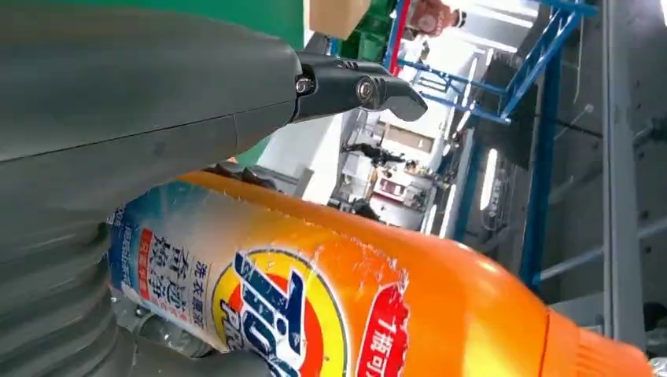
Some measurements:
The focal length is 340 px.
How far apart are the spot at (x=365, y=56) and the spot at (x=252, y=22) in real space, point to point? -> 2.58 m
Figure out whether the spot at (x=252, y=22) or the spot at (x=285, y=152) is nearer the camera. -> the spot at (x=252, y=22)
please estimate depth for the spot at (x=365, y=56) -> 3.09 m
